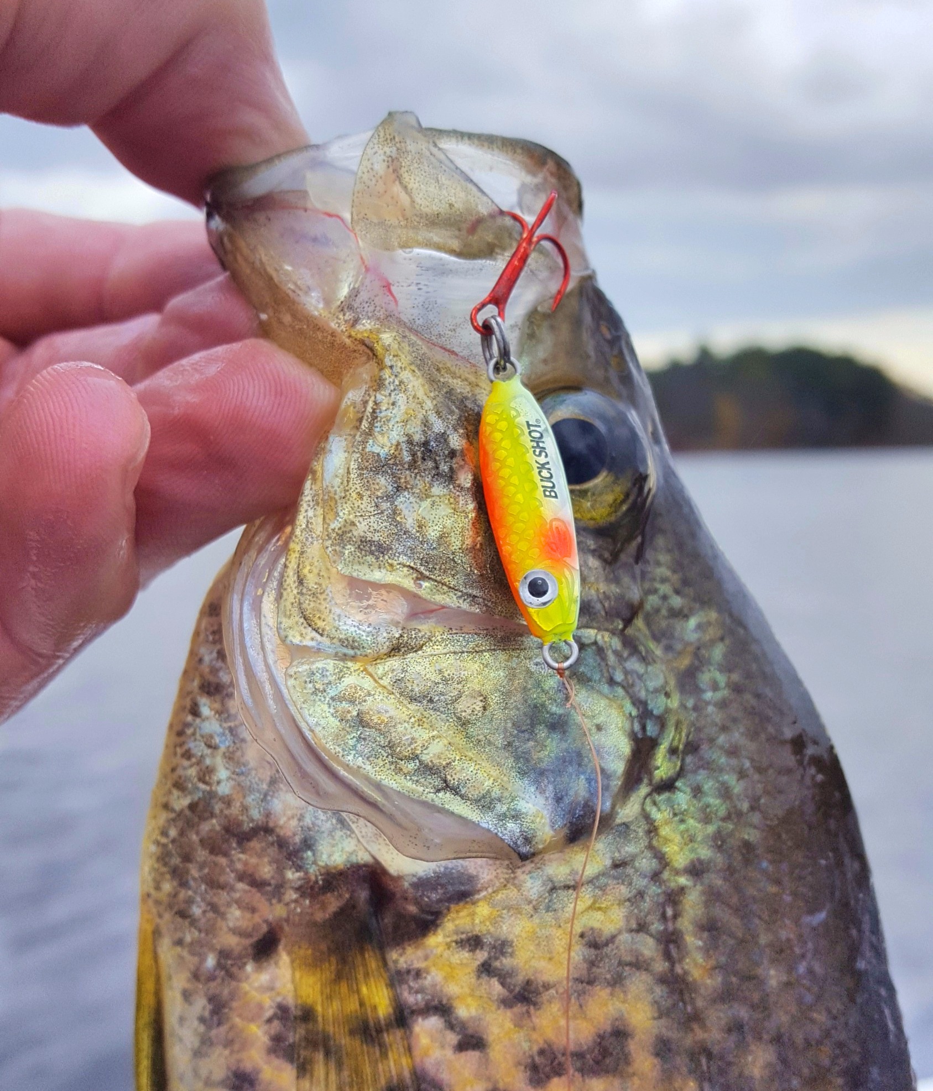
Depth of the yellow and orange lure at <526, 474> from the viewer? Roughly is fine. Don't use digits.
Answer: fourteen centimetres
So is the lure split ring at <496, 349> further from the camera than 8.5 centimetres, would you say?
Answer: yes
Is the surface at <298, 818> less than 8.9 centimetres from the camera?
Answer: no
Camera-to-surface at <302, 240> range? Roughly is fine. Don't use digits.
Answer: sixteen centimetres
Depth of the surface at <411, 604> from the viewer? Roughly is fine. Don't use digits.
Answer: fifteen centimetres
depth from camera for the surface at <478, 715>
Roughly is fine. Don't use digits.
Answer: fifteen centimetres
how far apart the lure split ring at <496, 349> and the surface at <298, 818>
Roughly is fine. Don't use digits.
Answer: six centimetres
